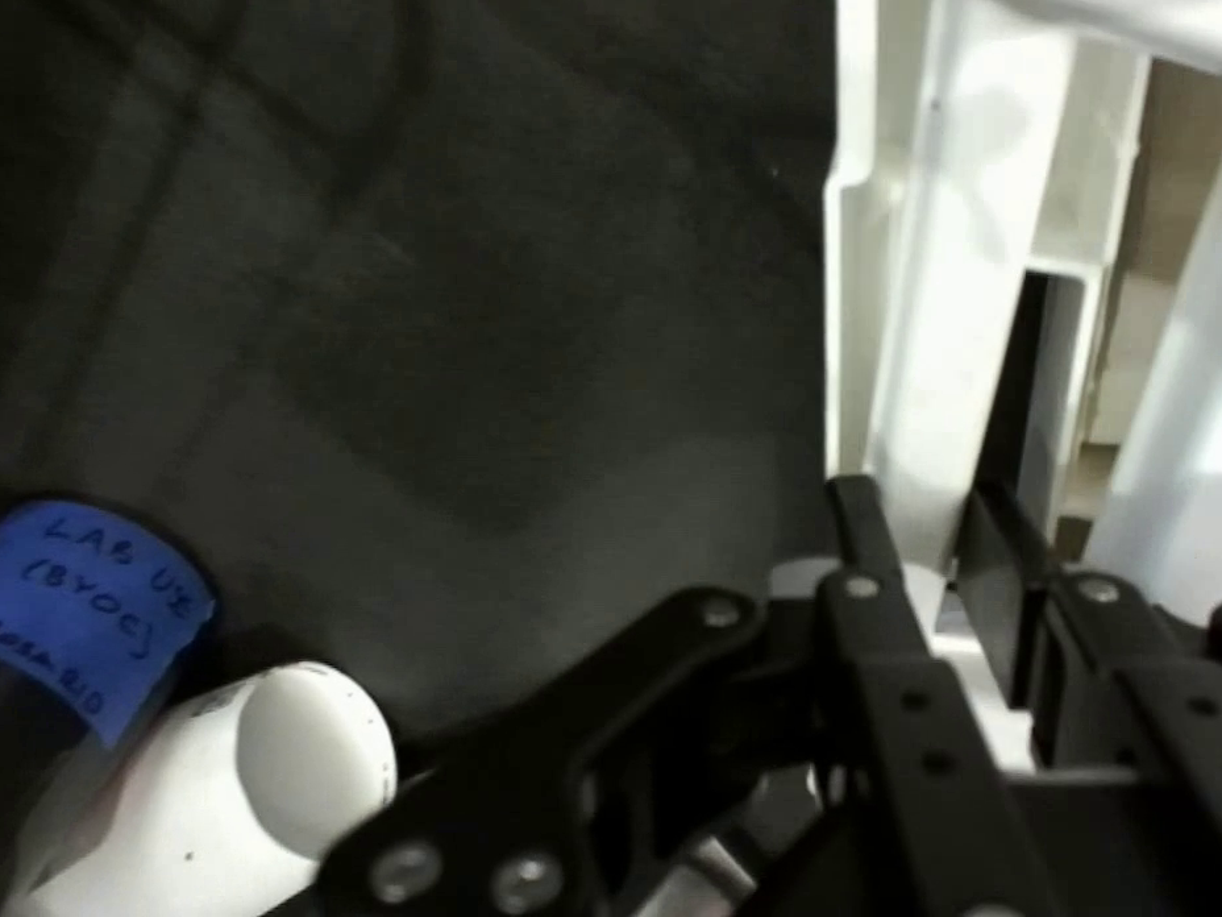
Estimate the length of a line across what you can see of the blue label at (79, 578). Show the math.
True span ≈ 4.6 cm
Edge pixels: (26, 674), (115, 514)
Span in pixels = √((115 − 26)² + (674 − 514)²) = 183 px
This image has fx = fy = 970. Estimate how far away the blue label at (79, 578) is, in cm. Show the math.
Distance from the camera = focal length × true span / span in pixels = 970 × 4.6 / 183 = 24.4 cm
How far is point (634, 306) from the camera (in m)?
0.21
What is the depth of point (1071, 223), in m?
0.16
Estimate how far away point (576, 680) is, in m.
0.10
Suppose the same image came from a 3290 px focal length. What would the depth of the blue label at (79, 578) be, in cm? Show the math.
Distance from the camera = focal length × true span / span in pixels = 3290 × 4.6 / 183 = 82.7 cm
